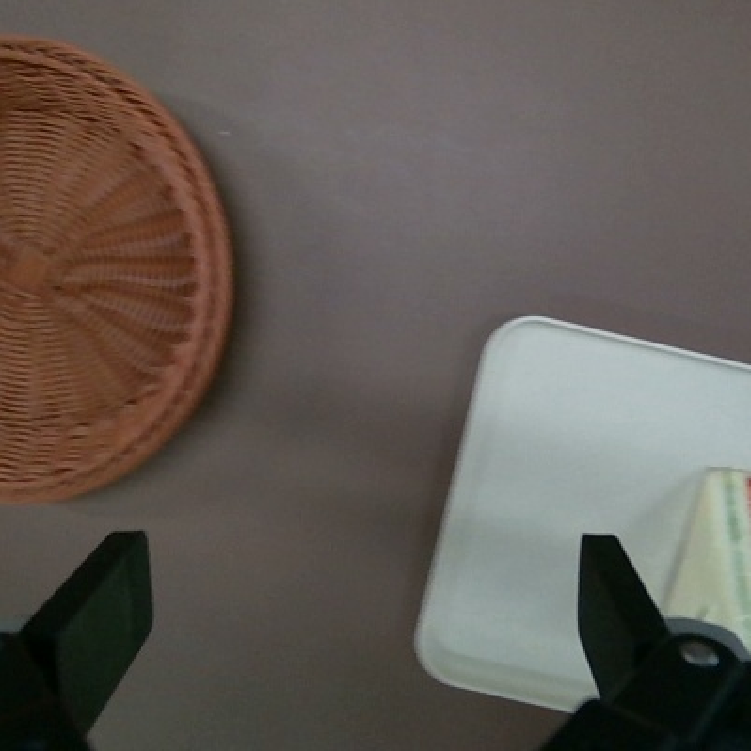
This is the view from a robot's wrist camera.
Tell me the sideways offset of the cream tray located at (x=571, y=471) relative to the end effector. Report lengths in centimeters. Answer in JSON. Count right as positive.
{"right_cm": 11.5}

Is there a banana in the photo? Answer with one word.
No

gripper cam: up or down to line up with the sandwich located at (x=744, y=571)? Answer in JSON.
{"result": "down"}

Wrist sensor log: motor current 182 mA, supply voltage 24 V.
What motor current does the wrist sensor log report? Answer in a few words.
182 mA

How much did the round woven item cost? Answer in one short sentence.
I can't tell its price from the photo.

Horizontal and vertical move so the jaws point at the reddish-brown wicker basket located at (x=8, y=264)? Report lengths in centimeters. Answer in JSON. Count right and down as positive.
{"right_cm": -26.8, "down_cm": -2.7}

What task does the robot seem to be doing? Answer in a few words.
Possibly moving an item between containers

